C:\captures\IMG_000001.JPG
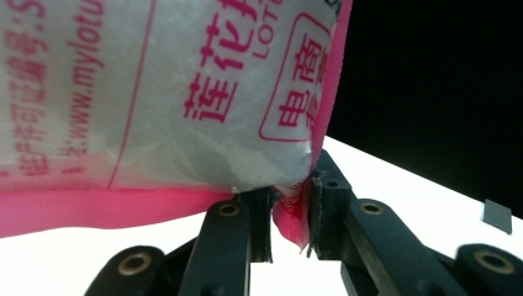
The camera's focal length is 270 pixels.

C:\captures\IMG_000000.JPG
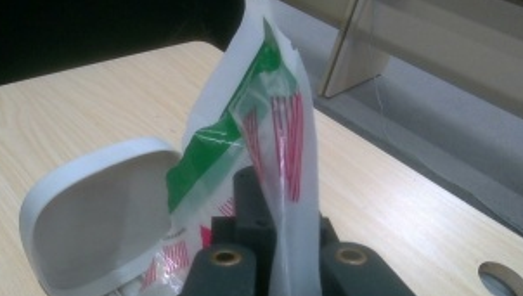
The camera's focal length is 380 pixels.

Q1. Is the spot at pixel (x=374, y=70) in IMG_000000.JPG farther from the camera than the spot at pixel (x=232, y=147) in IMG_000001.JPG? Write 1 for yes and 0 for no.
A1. 1

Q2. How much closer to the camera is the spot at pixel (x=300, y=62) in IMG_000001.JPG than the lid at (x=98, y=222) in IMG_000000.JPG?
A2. 3.6 in.

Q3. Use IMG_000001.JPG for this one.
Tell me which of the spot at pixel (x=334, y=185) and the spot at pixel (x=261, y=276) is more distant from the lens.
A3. The spot at pixel (x=261, y=276).

